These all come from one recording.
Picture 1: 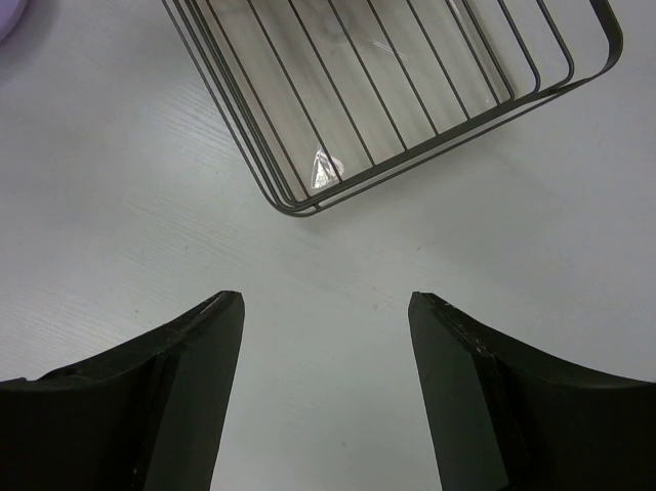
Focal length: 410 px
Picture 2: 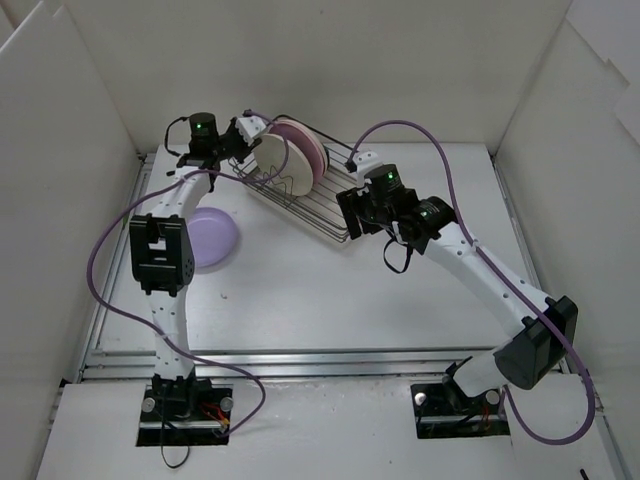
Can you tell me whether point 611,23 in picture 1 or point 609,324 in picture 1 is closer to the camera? Point 611,23 in picture 1
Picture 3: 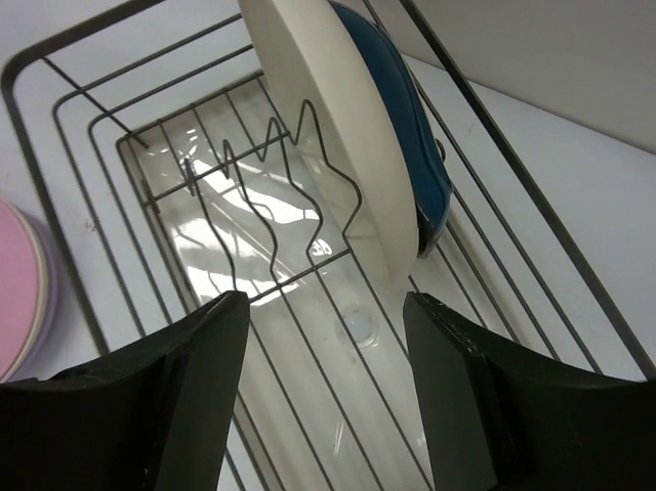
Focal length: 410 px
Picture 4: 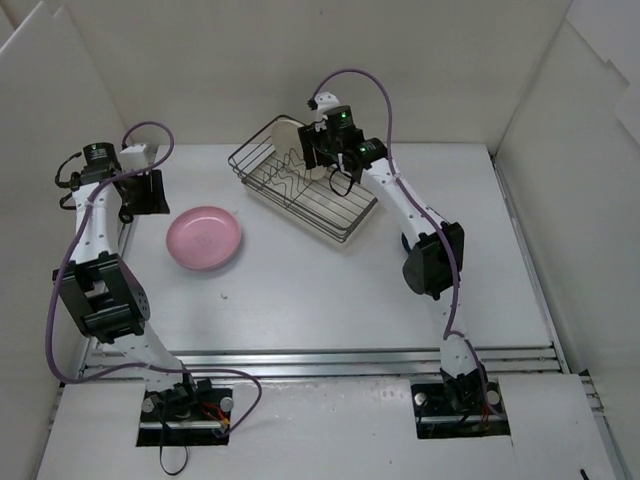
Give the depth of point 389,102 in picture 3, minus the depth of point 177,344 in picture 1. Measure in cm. 10.8 centimetres
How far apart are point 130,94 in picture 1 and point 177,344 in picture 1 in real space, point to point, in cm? About 34.9 centimetres
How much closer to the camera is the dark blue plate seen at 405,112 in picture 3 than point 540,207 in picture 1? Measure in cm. 19.1 centimetres
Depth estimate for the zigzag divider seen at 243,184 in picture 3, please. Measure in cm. About 36.0 centimetres
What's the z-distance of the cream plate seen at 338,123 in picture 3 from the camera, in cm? About 14.2 centimetres
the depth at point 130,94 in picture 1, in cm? About 36.6 centimetres
